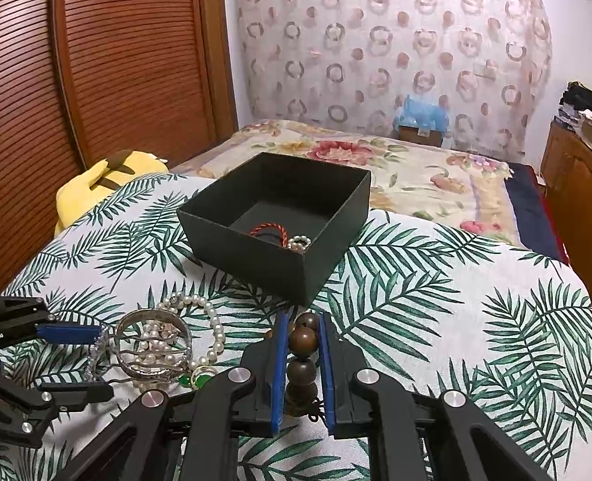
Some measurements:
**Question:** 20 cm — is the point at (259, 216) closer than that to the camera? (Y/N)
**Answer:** N

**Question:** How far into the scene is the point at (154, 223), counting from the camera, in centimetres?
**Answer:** About 32.3 cm from the camera.

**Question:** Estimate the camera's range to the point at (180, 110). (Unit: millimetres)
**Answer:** Somewhere near 1102 mm.

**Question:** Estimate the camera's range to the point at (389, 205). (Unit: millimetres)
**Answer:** Roughly 814 mm from the viewpoint.

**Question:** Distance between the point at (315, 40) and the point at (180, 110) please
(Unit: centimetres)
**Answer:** I'd say 122.6 cm.

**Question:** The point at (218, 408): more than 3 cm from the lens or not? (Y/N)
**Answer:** Y

